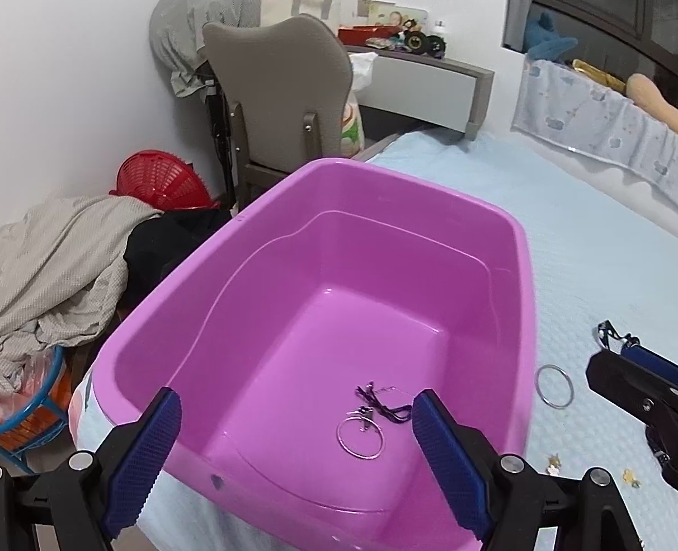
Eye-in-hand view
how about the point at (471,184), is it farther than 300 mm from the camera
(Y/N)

Y

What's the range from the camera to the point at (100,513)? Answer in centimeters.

approximately 4.6 cm

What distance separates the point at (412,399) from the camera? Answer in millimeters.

approximately 369 mm

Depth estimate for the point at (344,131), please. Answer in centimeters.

approximately 90.6 cm

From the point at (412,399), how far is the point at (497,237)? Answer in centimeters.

approximately 20.5 cm

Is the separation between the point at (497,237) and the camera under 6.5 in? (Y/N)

N

